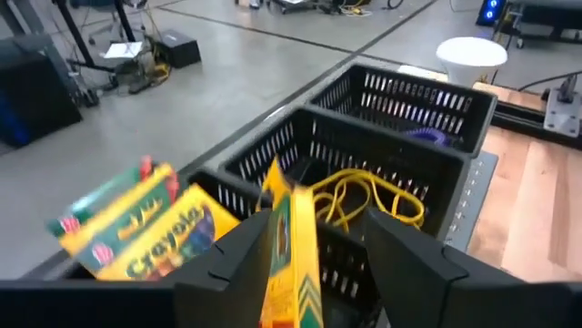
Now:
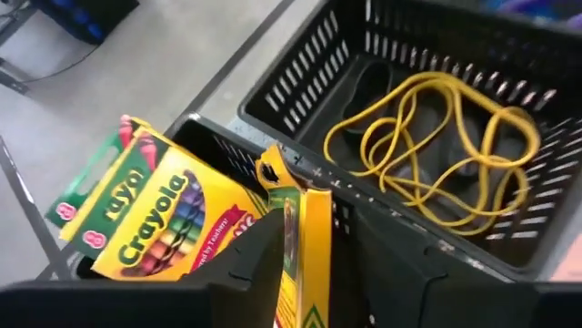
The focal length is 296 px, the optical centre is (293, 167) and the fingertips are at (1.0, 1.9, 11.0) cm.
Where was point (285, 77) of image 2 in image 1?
[254, 156]
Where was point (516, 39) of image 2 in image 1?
[411, 153]
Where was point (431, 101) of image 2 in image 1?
[356, 191]
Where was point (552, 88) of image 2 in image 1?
[427, 185]
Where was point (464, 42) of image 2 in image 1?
[379, 152]
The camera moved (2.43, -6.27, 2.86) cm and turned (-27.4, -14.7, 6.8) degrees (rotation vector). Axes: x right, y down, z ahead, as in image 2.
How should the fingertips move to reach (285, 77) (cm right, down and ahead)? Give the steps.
Match in image 1: (254, 156)
Lens distortion: small
Corrected for the turn = (254, 156) rotated by (27.4, 14.7, -6.8) degrees = (321, 0)
Disparity in y = 0 - 77 = -77 px
Pixels from centre = 0 - 167 = -167 px
Depth = (focal length * move down - pixels from centre * move ahead) / disparity = (296 * (-6.27) - (-167) * 2.86) / (-77) = (-1855.92 - (-477.62)) / (-77) = -1378.3 / (-77) = 17.9 cm
Right of the camera = (x - centre x) * depth / focal length = (285 - 293) * 17.9 / 296 = -0.5 cm
Down from the camera = (y - centre y) * depth / focal length = (77 - 167) * 17.9 / 296 = -5.4 cm
From the fingertips = (right, down, depth) - fingertips = (-0.5, -5.4, 17.9) - (1.0, 1.9, 11.0) = (-1.5, -7.3, 6.9) cm
Between the fingers? no
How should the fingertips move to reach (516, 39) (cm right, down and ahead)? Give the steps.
Match in image 1: (411, 153)
Lens distortion: small
Corrected for the turn = (411, 153) rotated by (27.4, 14.7, -6.8) degrees = (533, -49)
Disparity in y = -49 - 39 = -88 px
Pixels from centre = -49 - 167 = -216 px
Depth = (focal length * move down - pixels from centre * move ahead) / disparity = (296 * (-6.27) - (-216) * 2.86) / (-88) = (-1855.92 - (-617.76)) / (-88) = -1238.16 / (-88) = 14.1 cm
Right of the camera: about 10.8 cm
Down from the camera: about -6.2 cm
From the fingertips = (right, down, depth) - fingertips = (10.8, -6.2, 14.1) - (1.0, 1.9, 11.0) = (9.8, -8.1, 3.1) cm
Between the fingers? no
